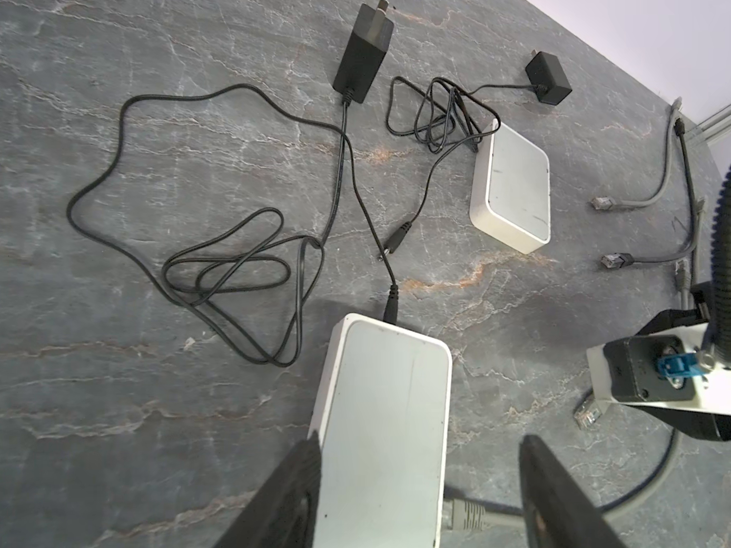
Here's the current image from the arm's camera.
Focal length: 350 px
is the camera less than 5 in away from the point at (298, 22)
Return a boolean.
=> false
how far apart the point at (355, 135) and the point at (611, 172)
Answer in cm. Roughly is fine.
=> Roughly 35 cm.
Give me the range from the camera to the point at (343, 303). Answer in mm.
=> The point at (343, 303) sits about 221 mm away.
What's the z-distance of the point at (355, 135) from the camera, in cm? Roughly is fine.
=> The depth is 27 cm.
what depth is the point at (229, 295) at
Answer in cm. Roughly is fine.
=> Depth: 20 cm.
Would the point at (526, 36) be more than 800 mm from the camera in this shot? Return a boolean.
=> false
